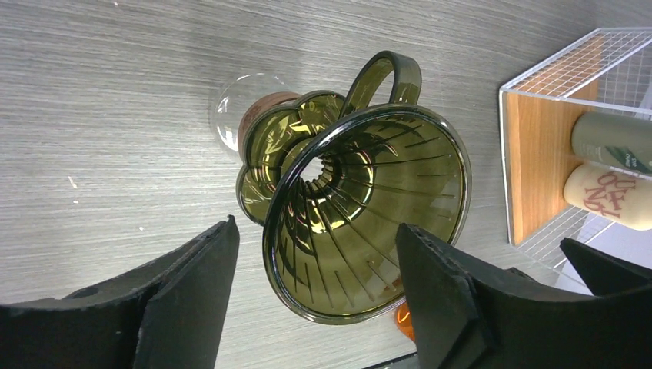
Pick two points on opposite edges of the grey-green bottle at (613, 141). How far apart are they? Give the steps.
True size: about 7.2 cm
Edges: (609, 164), (619, 115)
Size in pixels = sqrt((619 - 609)^2 + (164 - 115)^2) = 50 px
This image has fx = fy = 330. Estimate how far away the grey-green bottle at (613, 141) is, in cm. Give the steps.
Distance from the camera = focal length * true size / size in pixels = 330 * 7.2 / 50 = 47.5 cm
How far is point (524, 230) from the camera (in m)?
0.574
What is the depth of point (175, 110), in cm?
28.5
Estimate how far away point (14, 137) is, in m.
0.245
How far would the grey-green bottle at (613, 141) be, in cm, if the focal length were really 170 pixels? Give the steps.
Distance from the camera = focal length * true size / size in pixels = 170 * 7.2 / 50 = 24.5 cm
